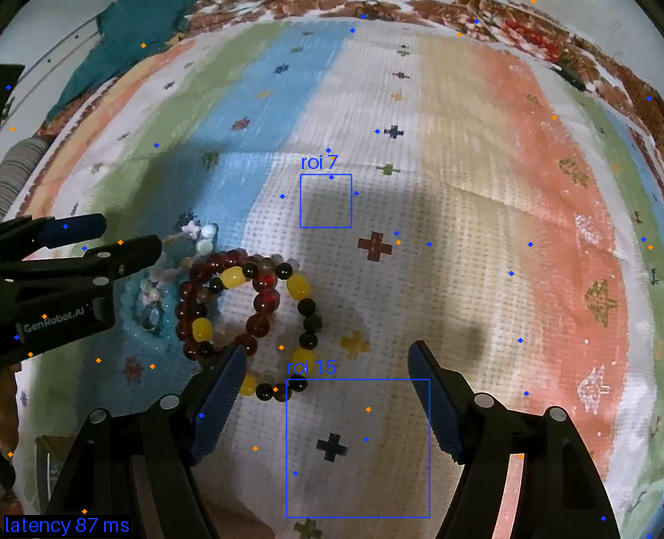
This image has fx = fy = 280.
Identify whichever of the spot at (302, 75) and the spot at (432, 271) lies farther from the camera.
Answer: The spot at (302, 75).
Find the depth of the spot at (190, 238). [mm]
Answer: 174 mm.
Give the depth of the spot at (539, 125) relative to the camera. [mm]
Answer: 210 mm.
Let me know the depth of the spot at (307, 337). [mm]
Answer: 140 mm.
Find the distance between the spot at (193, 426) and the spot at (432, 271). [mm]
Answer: 139 mm.
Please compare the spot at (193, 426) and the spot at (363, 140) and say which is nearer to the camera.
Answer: The spot at (193, 426).
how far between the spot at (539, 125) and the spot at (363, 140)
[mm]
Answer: 217 mm.
